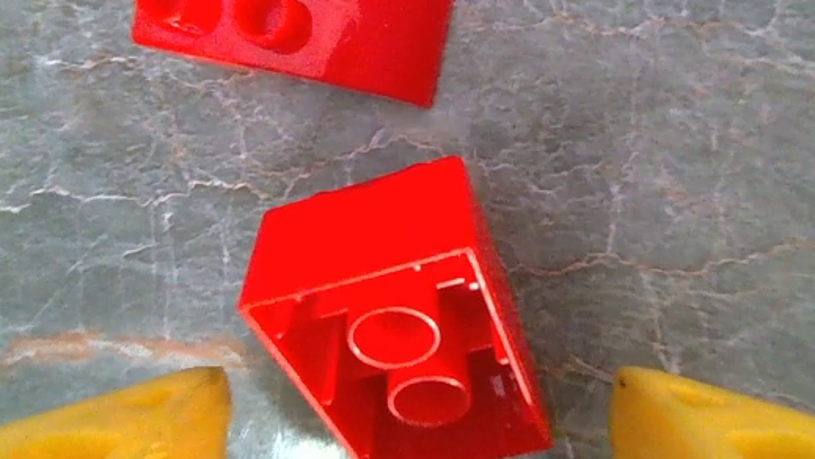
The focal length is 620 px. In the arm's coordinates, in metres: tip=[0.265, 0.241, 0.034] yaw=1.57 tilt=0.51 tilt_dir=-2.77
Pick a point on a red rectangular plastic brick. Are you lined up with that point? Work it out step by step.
Red rectangular plastic brick: at (376, 293)
Going straight down, the gripper lands at: (421, 397)
Gap right in the image ~ -0.005 m
Gap up in the image ~ 0.018 m
Image right, in the arm's axes = (cos(yaw), sin(yaw)) = (cos(1.57), sin(1.57)) = (0.001, 1.000)
Image up, in the arm's axes = (-sin(yaw), cos(yaw)) = (-1.000, 0.001)
Move = gap right * image right + gap up * image up = -0.005 * (0.001, 1.000) + 0.018 * (-1.000, 0.001) = (-0.018, -0.005) m
New position = tip + move = (0.265, 0.241) + (-0.018, -0.005) = (0.247, 0.236) m
Distance to move = sqrt((-0.018)**2 + (-0.005)**2) = 0.019 m
Lined up (within 0.02 m)? 0.019 < 0.02, so yes
